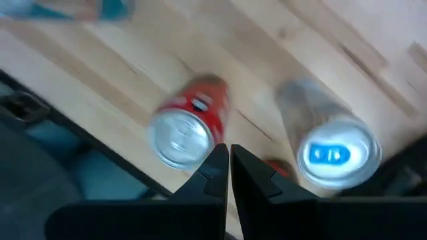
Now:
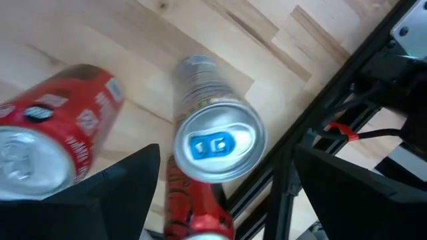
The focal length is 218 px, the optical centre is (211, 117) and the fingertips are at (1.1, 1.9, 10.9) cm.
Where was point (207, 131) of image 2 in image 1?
[326, 143]
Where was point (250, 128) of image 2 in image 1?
[366, 147]
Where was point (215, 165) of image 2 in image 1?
[327, 171]
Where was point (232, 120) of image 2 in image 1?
[350, 137]
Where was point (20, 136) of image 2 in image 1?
[188, 118]
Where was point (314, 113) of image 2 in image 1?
[416, 152]
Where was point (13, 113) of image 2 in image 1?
[187, 102]
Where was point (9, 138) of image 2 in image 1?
[182, 118]
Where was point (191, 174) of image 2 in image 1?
[303, 174]
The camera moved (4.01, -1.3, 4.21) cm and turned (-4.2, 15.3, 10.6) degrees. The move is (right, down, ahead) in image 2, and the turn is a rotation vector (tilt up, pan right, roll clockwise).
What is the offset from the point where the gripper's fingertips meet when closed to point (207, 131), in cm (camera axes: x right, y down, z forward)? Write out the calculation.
Match in image 1: (326, 143)
Lens distortion: small
Without the rotation = (326, 143) rotated by (4.2, -15.3, -10.6) degrees = (260, 111)
Parallax in x = 260 − 207 = 53 px
Pixels from centre = 260 − 211 = 49 px
Depth = (focal length × move right − pixels from centre × move ahead) ÷ parallax = (218 × 4.01 − 49 × 4.21) ÷ 53 = (874.18 − 206.29) ÷ 53 = 667.89 ÷ 53 = 12.6 cm
Right of the camera = (x − centre x) × depth ÷ focal length = (207 − 211) × 12.6 ÷ 218 = -0.2 cm
Down from the camera = (y − centre y) × depth ÷ focal length = (131 − 117) × 12.6 ÷ 218 = 0.8 cm
From the fingertips = (right, down, depth) − fingertips = (-0.2, 0.8, 12.6) − (1.1, 1.9, 10.9) = (-1.3, -1.1, 1.7) cm
Between the fingers? no
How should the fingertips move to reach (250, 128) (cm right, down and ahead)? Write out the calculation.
Match in image 1: (366, 147)
Lens distortion: small
Without the rotation = (366, 147) rotated by (4.2, -15.3, -10.6) degrees = (292, 108)
Parallax in x = 292 − 250 = 42 px
Pixels from centre = 292 − 211 = 81 px
Depth = (focal length × move right − pixels from centre × move ahead) ÷ parallax = (218 × 4.01 − 81 × 4.21) ÷ 42 = (874.18 − 341.01) ÷ 42 = 533.17 ÷ 42 = 12.7 cm
Right of the camera = (x − centre x) × depth ÷ focal length = (250 − 211) × 12.7 ÷ 218 = 2.3 cm
Down from the camera = (y − centre y) × depth ÷ focal length = (128 − 117) × 12.7 ÷ 218 = 0.6 cm
From the fingertips = (right, down, depth) − fingertips = (2.3, 0.6, 12.7) − (1.1, 1.9, 10.9) = (1.2, -1.3, 1.8) cm
Between the fingers? no
